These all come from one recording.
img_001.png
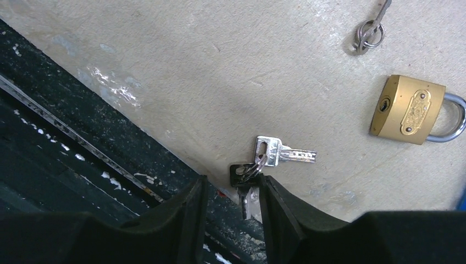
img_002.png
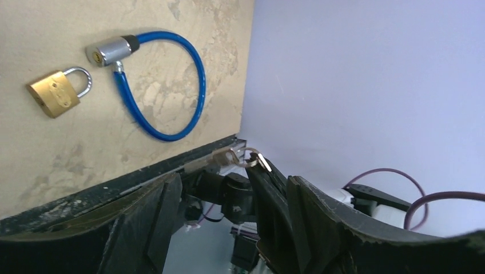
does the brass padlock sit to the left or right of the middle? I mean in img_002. Left
